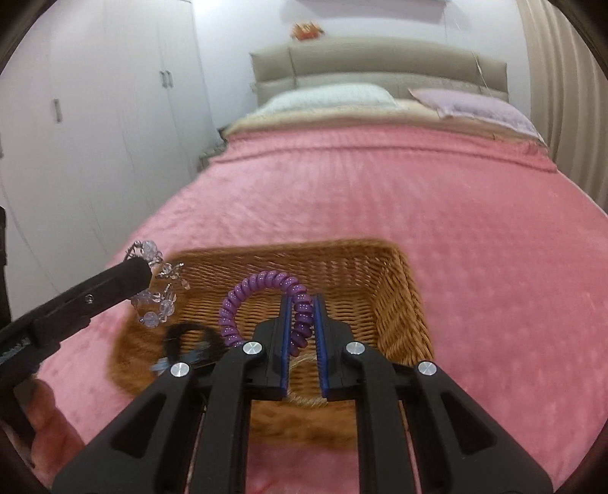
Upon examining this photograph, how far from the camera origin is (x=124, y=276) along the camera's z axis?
91 mm

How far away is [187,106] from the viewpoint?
136.4cm

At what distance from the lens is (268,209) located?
45.8cm

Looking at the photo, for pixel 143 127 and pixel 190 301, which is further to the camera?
pixel 143 127

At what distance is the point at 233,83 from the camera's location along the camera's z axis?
147.5 centimetres

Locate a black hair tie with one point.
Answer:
(188,336)

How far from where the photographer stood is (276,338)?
3.31 inches

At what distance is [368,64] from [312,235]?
4.671 feet

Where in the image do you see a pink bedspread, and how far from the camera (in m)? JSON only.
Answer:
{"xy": [456, 212], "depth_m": 0.371}

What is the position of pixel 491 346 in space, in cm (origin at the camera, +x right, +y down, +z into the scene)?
(20.0, 10.5, 17.0)

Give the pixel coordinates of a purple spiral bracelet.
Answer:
(241, 297)

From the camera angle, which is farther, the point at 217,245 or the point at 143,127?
the point at 143,127

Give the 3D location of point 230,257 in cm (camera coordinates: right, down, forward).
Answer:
(-8.1, 1.2, 25.7)

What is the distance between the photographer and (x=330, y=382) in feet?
0.22

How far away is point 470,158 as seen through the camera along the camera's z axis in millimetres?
629

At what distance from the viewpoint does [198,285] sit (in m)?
0.28

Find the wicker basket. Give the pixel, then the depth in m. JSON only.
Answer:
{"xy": [402, 296], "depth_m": 0.185}

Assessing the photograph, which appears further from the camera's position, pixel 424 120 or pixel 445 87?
pixel 445 87

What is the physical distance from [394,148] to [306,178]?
37.7 centimetres

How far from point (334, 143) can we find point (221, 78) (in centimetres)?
142.7

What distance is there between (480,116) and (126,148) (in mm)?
1820
